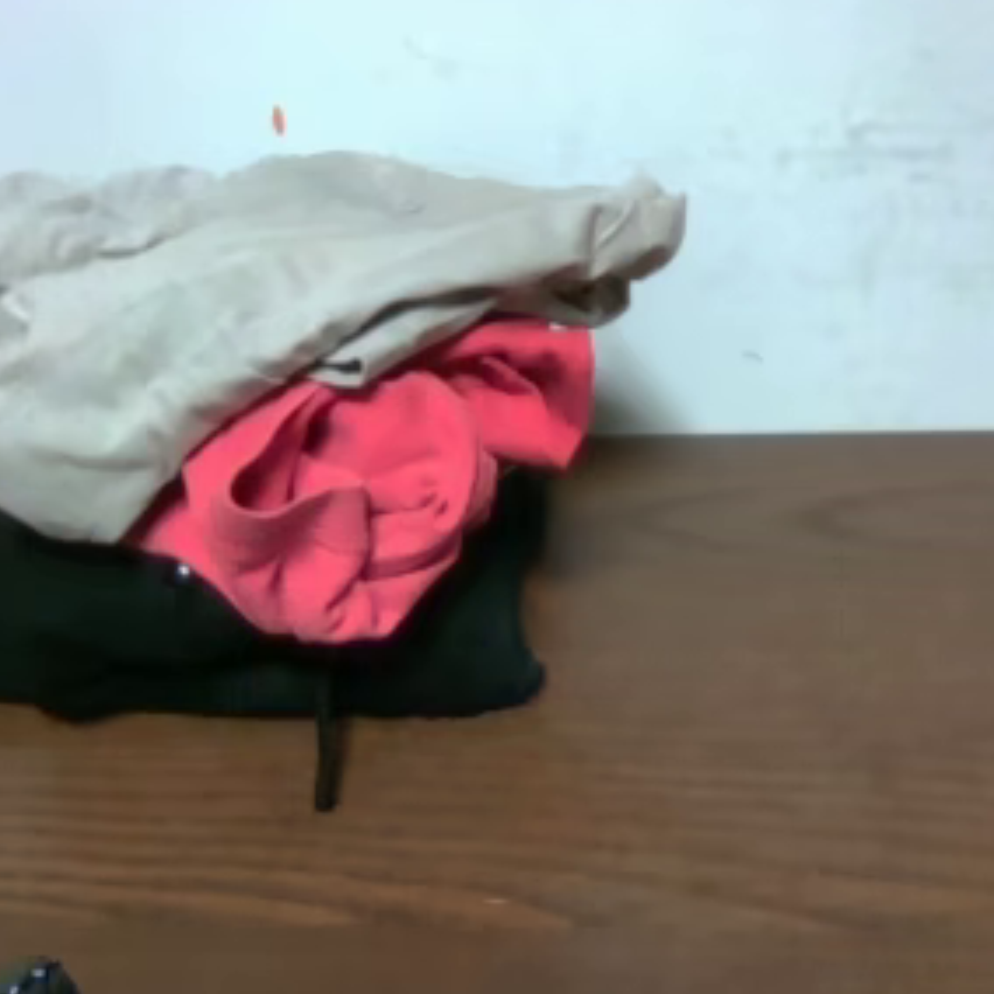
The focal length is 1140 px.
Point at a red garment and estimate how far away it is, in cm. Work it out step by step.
Position in the image: (334, 498)
Opposite edges: (231, 600), (524, 319)
Span in pixels = √((524 - 231)² + (600 - 319)²) = 406 px
Actual span ≈ 13.5 cm
Distance = focal length × actual span / span in pixels = 1140 × 13.5 / 406 = 37.9 cm
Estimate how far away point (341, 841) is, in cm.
35.8
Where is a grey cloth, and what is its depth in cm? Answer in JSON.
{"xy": [92, 313], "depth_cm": 35.2}
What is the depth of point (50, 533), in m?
0.36
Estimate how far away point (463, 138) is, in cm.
54.9
